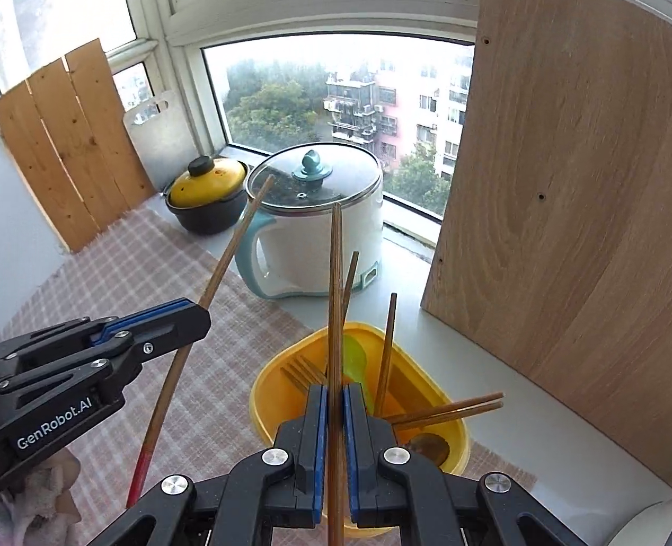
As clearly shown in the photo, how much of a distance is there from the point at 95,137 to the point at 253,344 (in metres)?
0.599

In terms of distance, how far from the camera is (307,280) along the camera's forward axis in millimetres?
413

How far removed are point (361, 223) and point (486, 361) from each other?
8.83 inches

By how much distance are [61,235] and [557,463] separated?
0.988 m

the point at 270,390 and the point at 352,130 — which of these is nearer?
the point at 270,390

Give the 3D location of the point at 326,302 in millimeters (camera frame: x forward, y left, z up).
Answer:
(437, 12, -39)

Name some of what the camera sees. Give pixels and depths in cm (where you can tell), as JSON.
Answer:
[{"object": "fork", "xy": [302, 373], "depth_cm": 24.3}, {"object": "wooden board", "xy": [607, 222], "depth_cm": 20.1}, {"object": "spoon", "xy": [429, 447]}, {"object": "green utensil", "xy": [355, 357], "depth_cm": 25.3}]

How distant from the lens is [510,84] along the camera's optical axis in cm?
21.1

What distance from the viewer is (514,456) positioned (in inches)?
10.72

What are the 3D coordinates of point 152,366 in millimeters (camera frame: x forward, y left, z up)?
(387, 256, -123)

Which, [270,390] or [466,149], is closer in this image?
[270,390]

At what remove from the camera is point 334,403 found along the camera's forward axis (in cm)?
11.1

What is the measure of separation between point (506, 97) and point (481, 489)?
0.923 ft

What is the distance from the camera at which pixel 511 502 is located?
0.171ft

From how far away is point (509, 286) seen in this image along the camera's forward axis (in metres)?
0.306

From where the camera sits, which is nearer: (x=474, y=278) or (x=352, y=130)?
(x=474, y=278)

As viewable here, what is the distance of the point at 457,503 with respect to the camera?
0.059 meters

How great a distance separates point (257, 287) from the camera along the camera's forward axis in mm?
391
